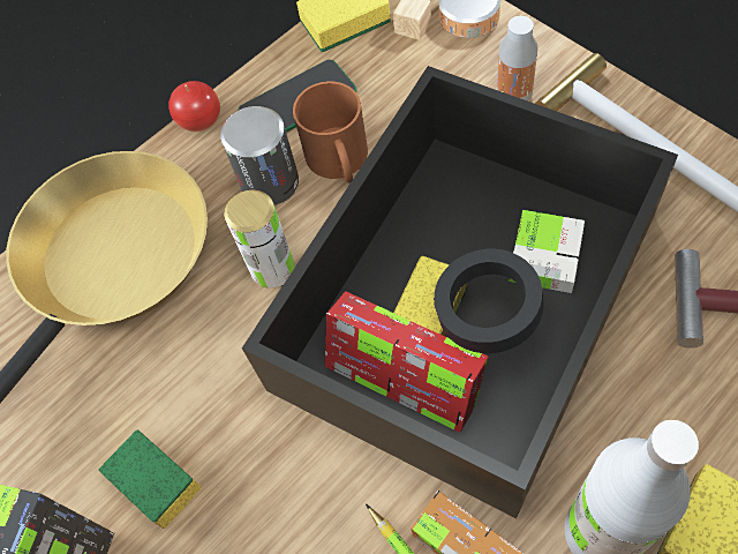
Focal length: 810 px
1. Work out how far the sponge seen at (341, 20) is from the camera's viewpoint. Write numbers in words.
One hundred eleven centimetres.
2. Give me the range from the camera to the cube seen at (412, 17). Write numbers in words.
One hundred ten centimetres.
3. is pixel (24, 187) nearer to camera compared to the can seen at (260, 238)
Nope.
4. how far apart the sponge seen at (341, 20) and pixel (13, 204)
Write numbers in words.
One hundred twelve centimetres.
